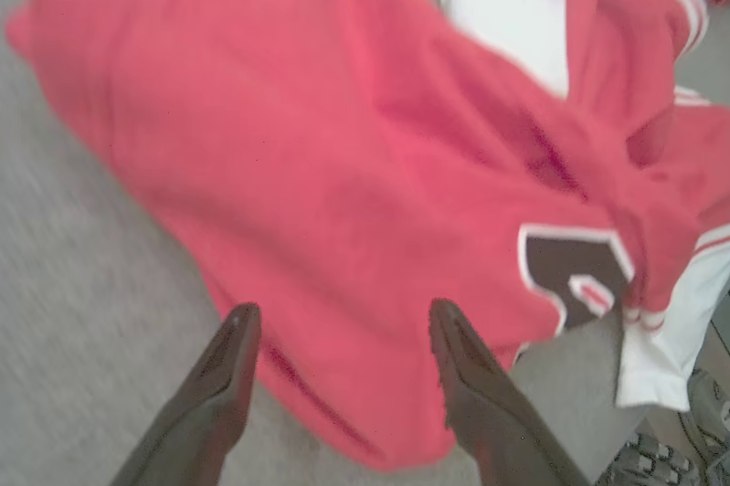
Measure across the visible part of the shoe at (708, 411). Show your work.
Real span ~ 9.0 cm
Opposite edges: (685, 432), (726, 397)
Span in the image = sqrt((726 - 685)**2 + (432 - 397)**2) = 54 px
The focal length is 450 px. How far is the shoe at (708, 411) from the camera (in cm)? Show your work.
Depth = focal length * real span / span in the image = 450 * 9.0 / 54 = 75.0 cm
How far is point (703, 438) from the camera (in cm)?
73.4
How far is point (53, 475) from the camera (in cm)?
11.4
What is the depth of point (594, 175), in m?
0.149
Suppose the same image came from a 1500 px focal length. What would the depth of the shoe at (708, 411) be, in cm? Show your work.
Depth = focal length * real span / span in the image = 1500 * 9.0 / 54 = 250.0 cm
